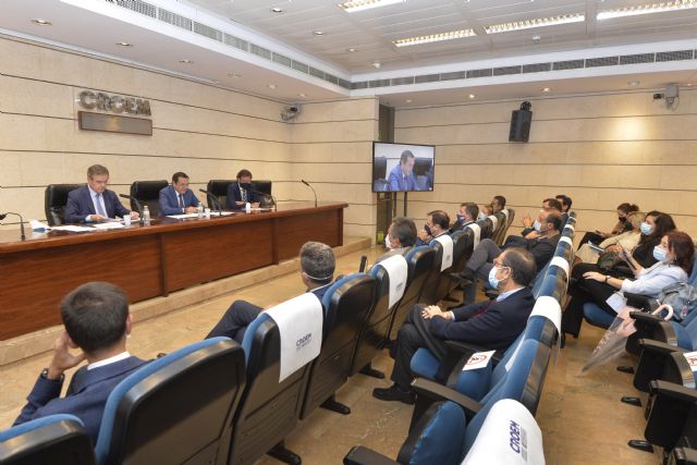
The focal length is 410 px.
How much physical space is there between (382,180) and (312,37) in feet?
9.32

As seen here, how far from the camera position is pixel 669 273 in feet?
9.73

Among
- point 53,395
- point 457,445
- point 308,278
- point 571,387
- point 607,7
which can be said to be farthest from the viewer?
point 607,7

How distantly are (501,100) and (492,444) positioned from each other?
332 inches

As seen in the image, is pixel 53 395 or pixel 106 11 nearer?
pixel 53 395

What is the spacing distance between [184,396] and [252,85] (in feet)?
22.5

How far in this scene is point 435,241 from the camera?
10.7 ft

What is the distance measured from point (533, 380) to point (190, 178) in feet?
21.8

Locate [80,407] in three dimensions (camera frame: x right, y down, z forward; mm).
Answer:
(-745, 486, 1130)

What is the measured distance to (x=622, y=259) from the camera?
4.13 metres

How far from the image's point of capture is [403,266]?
254 centimetres

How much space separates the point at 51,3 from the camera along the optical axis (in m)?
3.78

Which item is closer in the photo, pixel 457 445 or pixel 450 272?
pixel 457 445

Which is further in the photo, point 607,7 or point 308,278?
point 607,7

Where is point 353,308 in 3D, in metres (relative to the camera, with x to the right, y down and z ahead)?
(0.02, 0.38, 2.02)

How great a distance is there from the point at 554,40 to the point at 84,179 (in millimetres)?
6862

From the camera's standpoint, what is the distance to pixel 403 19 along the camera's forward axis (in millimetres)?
5195

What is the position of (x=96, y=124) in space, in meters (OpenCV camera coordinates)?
(-3.37, -1.44, 5.44)

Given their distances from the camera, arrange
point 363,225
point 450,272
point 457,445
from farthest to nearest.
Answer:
point 363,225 → point 450,272 → point 457,445

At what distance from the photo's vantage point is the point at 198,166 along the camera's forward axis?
6992mm

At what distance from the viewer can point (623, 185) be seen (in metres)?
7.35

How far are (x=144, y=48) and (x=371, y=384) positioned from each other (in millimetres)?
4908

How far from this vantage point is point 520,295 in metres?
2.12
